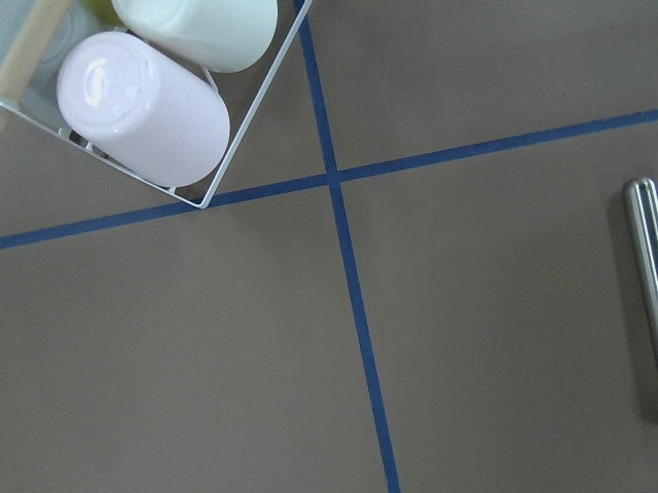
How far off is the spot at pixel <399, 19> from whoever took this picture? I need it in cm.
41.8

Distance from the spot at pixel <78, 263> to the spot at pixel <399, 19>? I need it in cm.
35.0

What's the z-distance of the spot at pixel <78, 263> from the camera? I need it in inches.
16.2

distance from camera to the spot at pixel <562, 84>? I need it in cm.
41.4

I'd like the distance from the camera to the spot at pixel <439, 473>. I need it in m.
0.401

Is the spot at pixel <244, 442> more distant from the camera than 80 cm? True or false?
false

